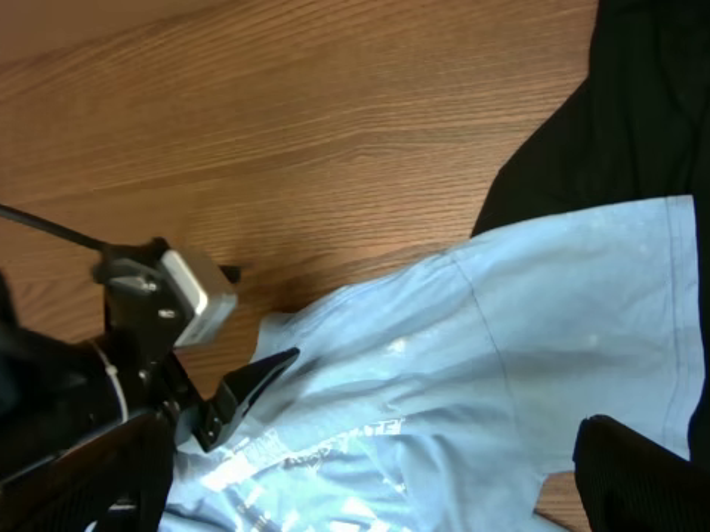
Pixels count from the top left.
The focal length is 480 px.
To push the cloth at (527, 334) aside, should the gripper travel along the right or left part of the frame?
Right
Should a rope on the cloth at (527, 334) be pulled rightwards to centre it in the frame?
No
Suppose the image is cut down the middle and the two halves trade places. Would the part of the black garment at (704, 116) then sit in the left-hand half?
Yes
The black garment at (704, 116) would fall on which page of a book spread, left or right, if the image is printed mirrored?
Left
